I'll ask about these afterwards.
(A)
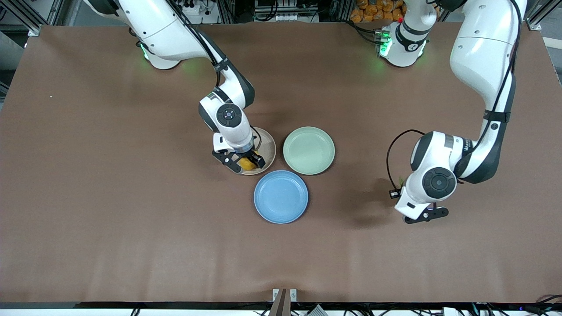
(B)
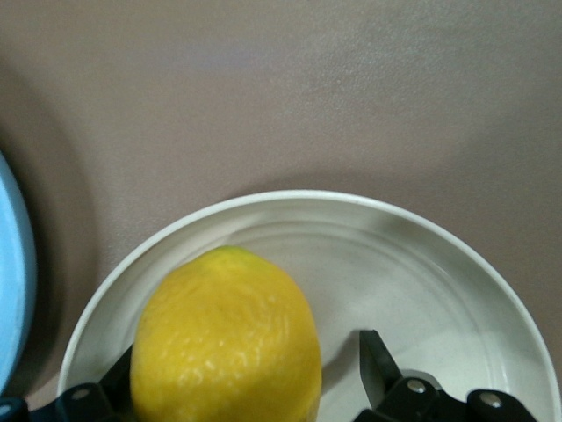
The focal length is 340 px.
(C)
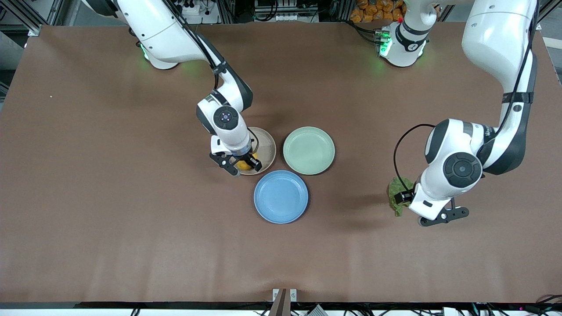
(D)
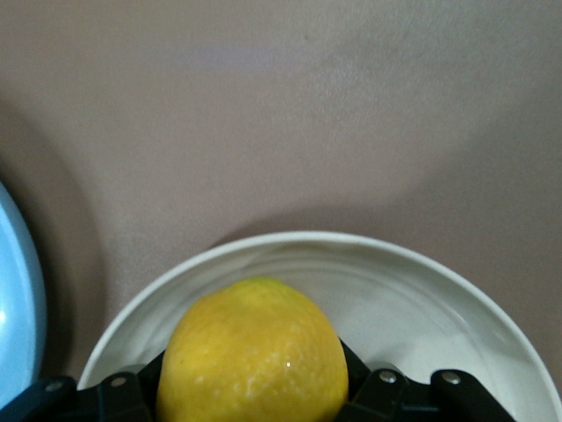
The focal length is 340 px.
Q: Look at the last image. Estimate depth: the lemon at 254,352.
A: That's 10.0 centimeters.
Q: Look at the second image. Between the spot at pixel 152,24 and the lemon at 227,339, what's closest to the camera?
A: Closer: the lemon at 227,339
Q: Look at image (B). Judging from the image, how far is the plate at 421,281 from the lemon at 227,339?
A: I get 8.1 centimeters.
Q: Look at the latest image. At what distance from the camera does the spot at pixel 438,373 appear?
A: It's about 10.9 centimeters away.
